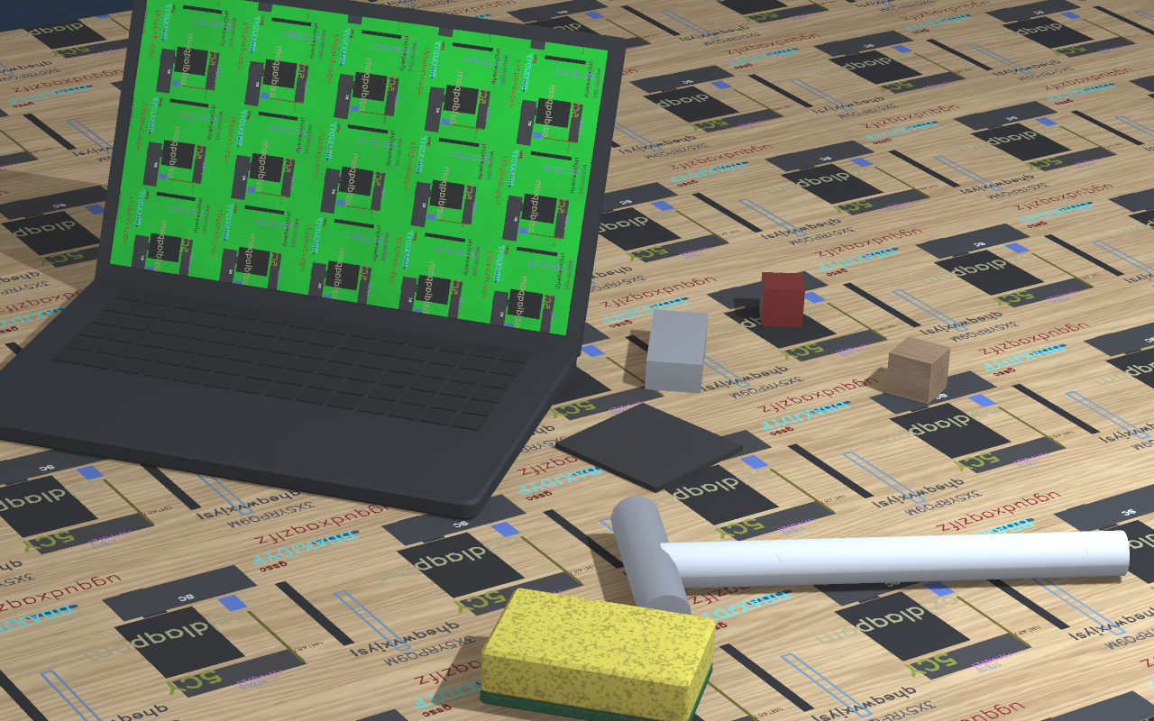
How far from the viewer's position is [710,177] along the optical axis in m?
2.349

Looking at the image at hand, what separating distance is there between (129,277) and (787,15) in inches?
28.65

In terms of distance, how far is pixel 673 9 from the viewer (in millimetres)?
2660

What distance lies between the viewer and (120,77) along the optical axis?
2.476 meters

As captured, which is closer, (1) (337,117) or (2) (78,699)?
(2) (78,699)

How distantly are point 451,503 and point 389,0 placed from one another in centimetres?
85.4

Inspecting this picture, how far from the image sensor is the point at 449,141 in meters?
2.073

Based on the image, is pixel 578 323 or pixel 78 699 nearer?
pixel 78 699

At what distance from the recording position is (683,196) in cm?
231.7

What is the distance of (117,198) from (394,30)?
8.13 inches

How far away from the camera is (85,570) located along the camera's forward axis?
1.814 metres

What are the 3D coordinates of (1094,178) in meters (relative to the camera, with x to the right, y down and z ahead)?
(0.361, -0.127, 2.378)

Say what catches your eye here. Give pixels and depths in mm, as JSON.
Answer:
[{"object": "cube", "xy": [782, 299], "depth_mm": 2124}, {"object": "tile", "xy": [649, 447], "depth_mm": 1966}]

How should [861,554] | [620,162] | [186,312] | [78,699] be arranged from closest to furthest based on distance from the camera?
[78,699] → [861,554] → [186,312] → [620,162]

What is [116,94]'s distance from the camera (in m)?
2.445

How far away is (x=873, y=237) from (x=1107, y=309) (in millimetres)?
175

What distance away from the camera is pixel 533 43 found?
6.758 feet

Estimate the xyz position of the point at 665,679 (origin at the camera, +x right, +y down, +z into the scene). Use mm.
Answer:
(44, 157, 1678)
